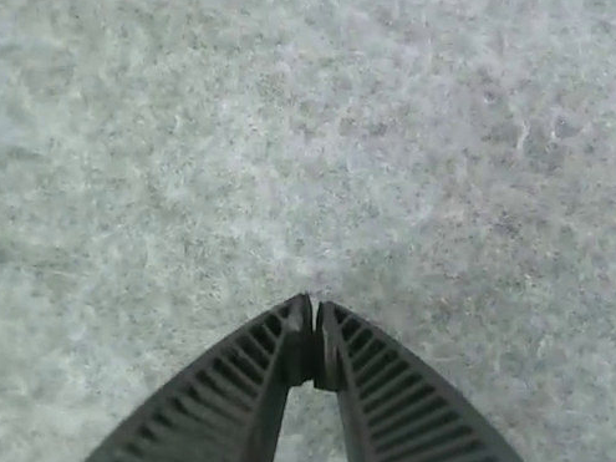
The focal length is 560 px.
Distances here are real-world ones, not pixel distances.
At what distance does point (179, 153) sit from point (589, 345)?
0.130 metres

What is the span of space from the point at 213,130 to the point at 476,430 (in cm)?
11.5

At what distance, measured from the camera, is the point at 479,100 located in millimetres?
175

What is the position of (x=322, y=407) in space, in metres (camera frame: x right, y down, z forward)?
(0.004, 0.047, 0.151)

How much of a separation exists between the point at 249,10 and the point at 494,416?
14.2 cm

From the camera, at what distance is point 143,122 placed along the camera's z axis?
17.0cm

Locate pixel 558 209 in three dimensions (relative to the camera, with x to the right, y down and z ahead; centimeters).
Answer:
(7.5, -0.6, 16.6)

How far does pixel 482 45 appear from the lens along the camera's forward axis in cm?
18.0

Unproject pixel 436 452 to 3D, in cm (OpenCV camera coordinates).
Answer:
(1.9, 3.4, 8.6)

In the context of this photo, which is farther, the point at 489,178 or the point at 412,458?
the point at 489,178

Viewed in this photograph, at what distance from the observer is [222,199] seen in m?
0.165

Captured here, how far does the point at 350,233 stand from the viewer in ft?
0.535

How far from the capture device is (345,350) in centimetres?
11.5

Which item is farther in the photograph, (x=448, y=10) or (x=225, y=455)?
(x=448, y=10)

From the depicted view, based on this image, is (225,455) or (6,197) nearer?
(225,455)

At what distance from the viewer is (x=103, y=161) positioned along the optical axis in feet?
0.547

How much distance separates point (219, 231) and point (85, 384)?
2.06 inches

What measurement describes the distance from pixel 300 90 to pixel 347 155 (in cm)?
2.6

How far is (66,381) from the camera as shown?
152 mm

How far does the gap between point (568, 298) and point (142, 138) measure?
5.20 inches

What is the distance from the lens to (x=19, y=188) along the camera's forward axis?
164mm
